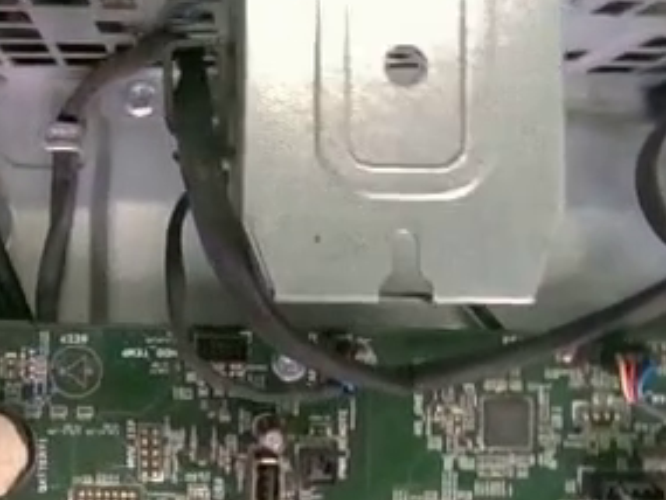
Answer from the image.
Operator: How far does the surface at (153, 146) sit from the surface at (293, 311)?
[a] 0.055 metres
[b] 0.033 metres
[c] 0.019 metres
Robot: a
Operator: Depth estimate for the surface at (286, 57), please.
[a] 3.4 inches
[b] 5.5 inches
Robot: b
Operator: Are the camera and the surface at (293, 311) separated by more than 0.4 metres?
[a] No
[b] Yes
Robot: a
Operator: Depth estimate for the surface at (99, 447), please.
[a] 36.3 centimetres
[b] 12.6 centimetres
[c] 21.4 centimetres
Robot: c
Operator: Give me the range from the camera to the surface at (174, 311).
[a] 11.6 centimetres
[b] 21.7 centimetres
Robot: b
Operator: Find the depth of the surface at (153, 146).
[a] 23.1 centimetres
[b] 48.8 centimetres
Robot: a
